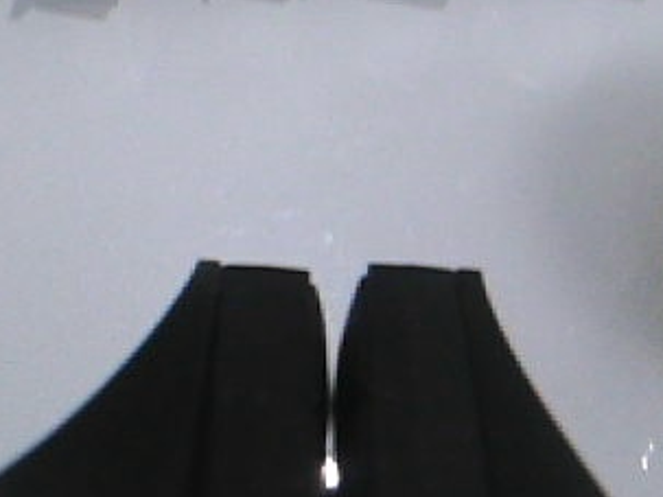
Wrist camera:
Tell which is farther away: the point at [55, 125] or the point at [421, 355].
point at [55, 125]
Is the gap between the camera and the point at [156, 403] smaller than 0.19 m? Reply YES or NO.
YES
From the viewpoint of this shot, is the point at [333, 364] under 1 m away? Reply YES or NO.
YES
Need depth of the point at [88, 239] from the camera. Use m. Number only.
0.53
